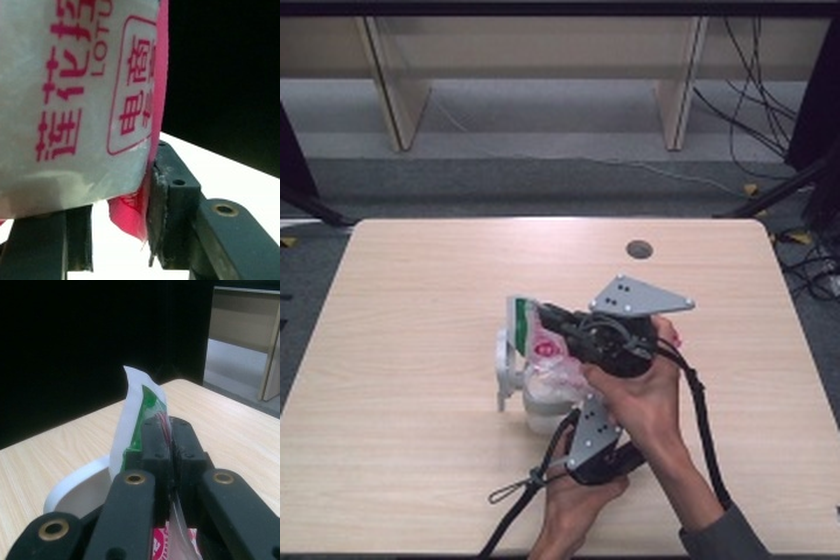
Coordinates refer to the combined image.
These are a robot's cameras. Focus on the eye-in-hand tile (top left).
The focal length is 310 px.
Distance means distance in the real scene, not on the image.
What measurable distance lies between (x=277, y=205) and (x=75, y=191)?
0.267 meters

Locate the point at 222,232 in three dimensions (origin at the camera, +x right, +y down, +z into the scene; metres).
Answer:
(0.017, 0.020, 0.068)

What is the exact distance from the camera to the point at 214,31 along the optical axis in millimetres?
457

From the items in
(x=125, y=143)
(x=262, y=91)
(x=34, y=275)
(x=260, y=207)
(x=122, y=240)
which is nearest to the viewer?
(x=34, y=275)

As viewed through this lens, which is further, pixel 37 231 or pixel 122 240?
pixel 122 240

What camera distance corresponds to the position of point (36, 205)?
67 millimetres

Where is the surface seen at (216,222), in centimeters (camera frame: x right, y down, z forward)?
(1.7, 1.8, 7.1)

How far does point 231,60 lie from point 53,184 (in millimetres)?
430

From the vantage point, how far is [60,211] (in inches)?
2.81

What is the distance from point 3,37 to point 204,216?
0.187 feet

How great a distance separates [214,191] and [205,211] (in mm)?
227

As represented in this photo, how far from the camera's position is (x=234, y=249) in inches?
2.49

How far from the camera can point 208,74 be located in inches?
18.61

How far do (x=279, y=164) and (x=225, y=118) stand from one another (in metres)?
0.094

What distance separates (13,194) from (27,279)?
1.8 centimetres

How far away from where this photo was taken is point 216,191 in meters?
0.296

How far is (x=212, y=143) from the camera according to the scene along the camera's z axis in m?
0.492

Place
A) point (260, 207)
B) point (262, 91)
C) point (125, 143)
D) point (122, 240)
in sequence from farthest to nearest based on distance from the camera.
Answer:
point (262, 91), point (260, 207), point (122, 240), point (125, 143)

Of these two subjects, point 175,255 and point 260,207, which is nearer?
point 175,255

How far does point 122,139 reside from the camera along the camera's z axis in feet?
0.247

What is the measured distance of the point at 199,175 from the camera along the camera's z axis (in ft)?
1.028

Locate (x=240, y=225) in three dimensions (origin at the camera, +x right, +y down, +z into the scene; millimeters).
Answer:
(22, 19, 72)

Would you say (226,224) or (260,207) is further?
(260,207)
